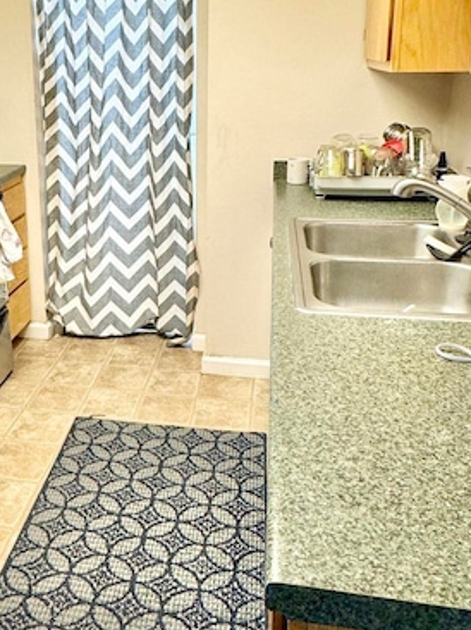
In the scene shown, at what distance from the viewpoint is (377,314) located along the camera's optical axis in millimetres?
1500

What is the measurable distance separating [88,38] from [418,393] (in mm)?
2479

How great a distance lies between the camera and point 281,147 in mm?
2941

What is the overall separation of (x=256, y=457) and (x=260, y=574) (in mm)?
586

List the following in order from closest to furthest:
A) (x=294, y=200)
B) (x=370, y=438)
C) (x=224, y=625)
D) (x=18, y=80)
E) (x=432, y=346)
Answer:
(x=370, y=438)
(x=432, y=346)
(x=224, y=625)
(x=294, y=200)
(x=18, y=80)

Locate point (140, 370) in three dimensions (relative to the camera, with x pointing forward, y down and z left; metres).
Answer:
(3.24, 0.25, 0.47)

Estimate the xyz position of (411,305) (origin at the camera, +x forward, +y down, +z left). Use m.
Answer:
(1.94, -0.04, -0.46)

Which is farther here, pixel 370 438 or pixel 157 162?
pixel 157 162

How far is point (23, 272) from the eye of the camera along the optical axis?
10.9 feet

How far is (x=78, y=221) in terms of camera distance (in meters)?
3.29

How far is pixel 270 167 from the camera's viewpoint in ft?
9.74

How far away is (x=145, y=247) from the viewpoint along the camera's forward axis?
3.34 metres

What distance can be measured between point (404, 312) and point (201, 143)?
1907 mm

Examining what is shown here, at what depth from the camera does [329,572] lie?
2.66 feet

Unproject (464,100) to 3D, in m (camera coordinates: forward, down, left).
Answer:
(2.49, -0.78, -0.81)

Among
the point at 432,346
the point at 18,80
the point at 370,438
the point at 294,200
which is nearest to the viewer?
the point at 370,438

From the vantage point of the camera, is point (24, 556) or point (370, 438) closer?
point (370, 438)

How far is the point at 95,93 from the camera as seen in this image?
3067mm

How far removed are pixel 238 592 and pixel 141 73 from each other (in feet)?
7.19

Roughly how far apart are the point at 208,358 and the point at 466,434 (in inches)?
87.3

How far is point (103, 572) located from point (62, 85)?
2167 millimetres

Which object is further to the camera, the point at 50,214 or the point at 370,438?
the point at 50,214

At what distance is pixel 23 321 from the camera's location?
11.0 feet
